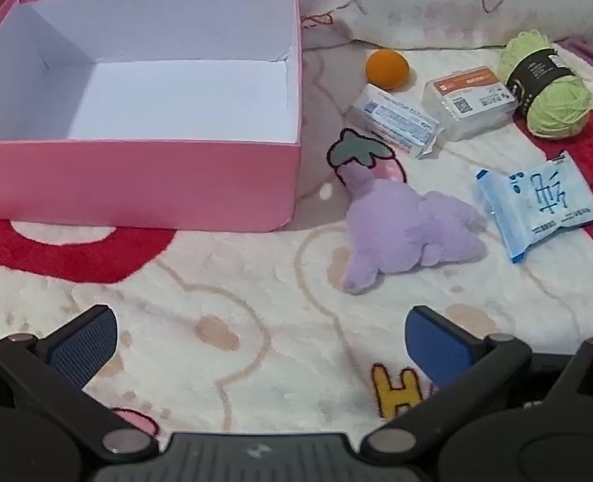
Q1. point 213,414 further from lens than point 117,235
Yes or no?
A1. No.

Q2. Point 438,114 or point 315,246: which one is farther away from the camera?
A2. point 438,114

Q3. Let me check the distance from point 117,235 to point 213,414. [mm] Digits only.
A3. 165

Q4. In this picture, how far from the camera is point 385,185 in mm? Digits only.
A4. 345

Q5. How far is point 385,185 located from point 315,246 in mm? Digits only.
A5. 72

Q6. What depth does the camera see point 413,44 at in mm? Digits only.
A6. 461

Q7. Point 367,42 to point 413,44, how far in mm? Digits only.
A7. 52

